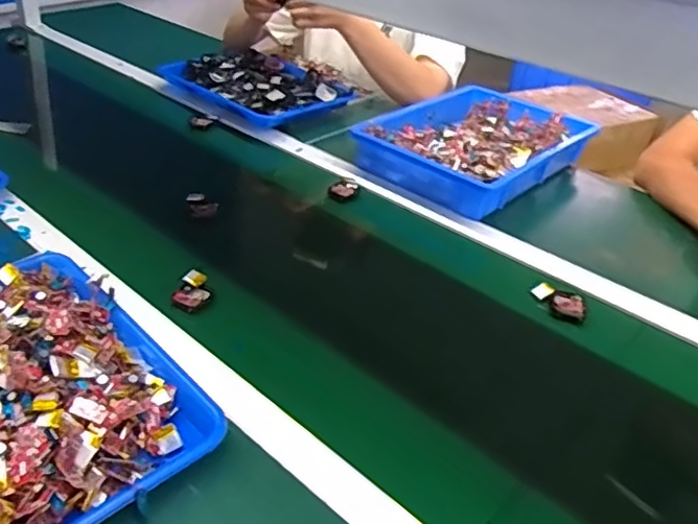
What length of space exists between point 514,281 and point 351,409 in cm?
32.3

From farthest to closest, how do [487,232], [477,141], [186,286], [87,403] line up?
1. [477,141]
2. [487,232]
3. [186,286]
4. [87,403]

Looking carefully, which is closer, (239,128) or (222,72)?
(239,128)

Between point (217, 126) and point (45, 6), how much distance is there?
90.7cm

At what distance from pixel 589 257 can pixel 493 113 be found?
0.300m

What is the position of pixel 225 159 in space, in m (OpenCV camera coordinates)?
(-0.230, -0.191, 1.155)

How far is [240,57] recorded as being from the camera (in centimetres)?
118.9

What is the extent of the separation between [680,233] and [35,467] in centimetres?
85.6

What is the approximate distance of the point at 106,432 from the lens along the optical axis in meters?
0.493

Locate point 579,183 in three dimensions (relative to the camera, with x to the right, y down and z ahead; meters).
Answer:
(0.362, -0.128, 1.068)

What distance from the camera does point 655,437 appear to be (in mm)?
1160

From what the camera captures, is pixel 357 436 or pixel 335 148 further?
pixel 335 148

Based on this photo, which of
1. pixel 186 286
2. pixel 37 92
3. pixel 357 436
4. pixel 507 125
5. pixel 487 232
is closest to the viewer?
pixel 357 436

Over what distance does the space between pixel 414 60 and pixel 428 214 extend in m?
0.355

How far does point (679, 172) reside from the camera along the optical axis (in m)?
0.943

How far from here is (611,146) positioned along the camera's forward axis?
231.6 cm

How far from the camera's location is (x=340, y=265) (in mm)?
1390

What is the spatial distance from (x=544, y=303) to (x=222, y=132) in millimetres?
599

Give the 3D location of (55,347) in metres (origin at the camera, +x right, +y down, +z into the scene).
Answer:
(-0.257, 0.075, 0.537)

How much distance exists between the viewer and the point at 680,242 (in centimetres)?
92.8

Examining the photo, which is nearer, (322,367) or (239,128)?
(322,367)

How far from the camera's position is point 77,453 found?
0.475m

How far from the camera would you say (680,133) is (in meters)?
1.017
